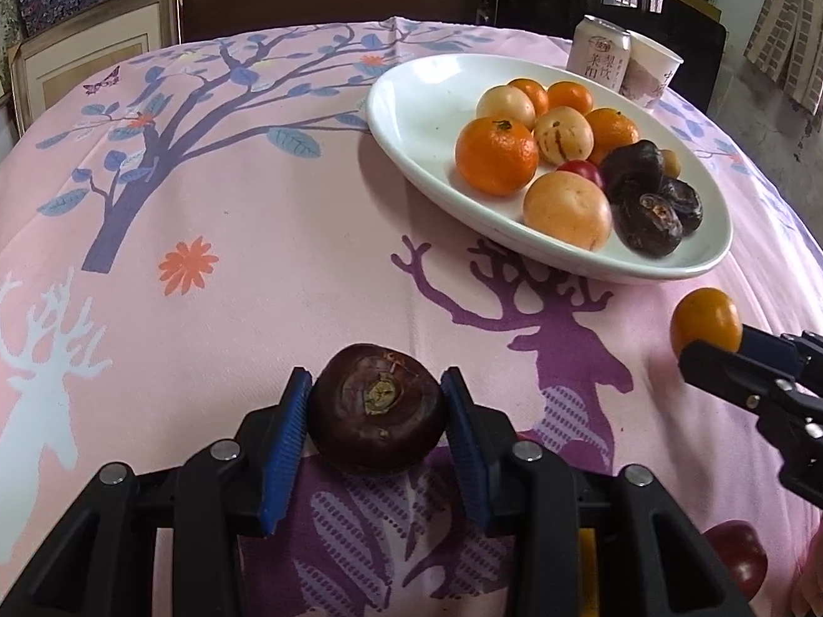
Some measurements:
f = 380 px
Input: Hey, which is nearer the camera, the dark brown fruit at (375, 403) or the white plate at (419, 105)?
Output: dark brown fruit
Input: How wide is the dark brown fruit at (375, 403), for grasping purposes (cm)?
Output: 3.9
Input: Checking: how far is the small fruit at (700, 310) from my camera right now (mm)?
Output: 116
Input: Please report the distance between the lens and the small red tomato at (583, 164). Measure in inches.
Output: 7.0
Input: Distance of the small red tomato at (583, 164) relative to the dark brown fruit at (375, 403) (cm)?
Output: 16.7
